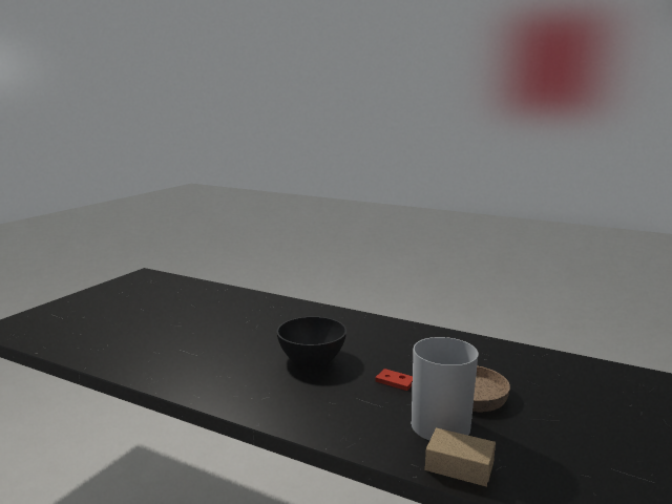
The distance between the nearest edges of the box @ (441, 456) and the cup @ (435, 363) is 0.6 inches.
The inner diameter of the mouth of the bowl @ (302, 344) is 5.1 inches.
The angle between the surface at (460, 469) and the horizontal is 90 degrees.
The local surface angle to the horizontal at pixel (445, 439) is 0 degrees.
